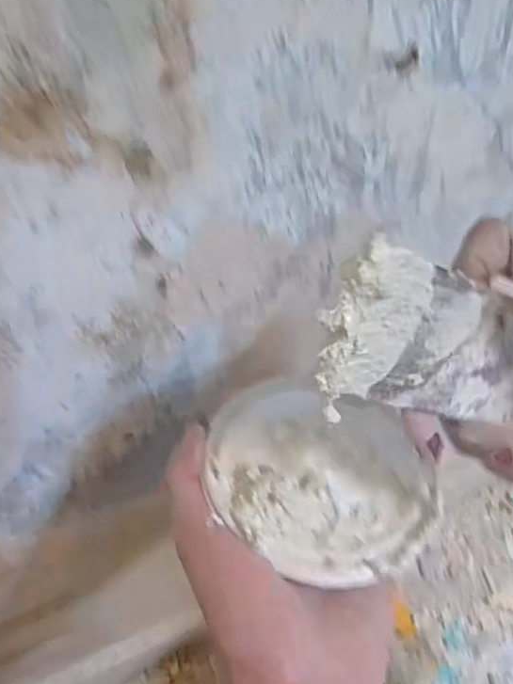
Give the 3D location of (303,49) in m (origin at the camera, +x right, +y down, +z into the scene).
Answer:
(0.017, -0.104, 0.212)

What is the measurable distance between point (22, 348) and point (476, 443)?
0.617 ft

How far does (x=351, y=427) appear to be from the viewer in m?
0.302

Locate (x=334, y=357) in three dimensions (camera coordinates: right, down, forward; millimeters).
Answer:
(24, 5, 184)

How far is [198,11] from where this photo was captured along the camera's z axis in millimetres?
183

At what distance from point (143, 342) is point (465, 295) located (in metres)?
0.153

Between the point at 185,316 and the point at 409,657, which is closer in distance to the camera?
the point at 185,316

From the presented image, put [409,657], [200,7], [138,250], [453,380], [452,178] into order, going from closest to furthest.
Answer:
[200,7] → [453,380] → [138,250] → [452,178] → [409,657]

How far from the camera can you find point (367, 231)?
30.6 centimetres

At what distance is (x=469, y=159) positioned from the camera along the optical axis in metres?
0.305

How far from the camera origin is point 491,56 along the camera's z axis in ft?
0.854

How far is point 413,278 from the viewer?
7.47 inches

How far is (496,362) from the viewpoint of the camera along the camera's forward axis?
223mm

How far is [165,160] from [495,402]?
15.6cm

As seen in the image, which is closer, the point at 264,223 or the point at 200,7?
the point at 200,7

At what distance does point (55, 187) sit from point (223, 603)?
165mm

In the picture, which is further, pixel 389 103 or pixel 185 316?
pixel 185 316

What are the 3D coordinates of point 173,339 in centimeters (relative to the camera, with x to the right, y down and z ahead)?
(-4.2, -0.1, 29.8)

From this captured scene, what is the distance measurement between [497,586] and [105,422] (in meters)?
0.645

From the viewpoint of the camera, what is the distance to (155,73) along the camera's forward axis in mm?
191

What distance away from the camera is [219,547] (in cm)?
23.3

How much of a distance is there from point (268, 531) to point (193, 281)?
11.6 centimetres

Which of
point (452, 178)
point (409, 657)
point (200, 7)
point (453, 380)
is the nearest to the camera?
point (200, 7)
